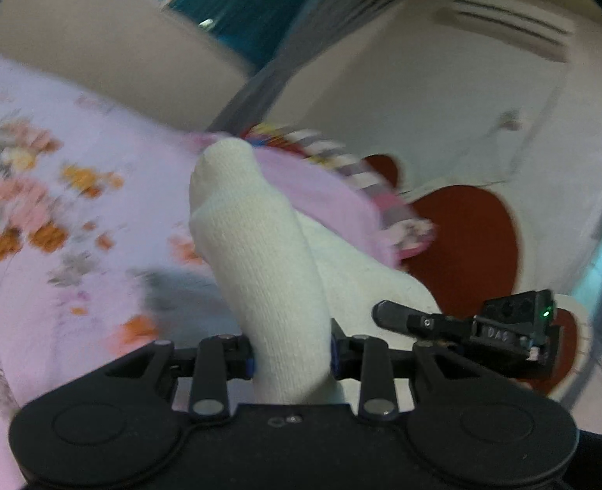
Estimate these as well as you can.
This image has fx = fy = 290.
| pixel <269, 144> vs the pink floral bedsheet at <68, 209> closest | pink floral bedsheet at <68, 209> |
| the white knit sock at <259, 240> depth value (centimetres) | 12 |
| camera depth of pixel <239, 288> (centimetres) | 12 |
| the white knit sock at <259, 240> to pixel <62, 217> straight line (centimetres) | 28 |
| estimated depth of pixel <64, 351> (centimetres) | 15 |
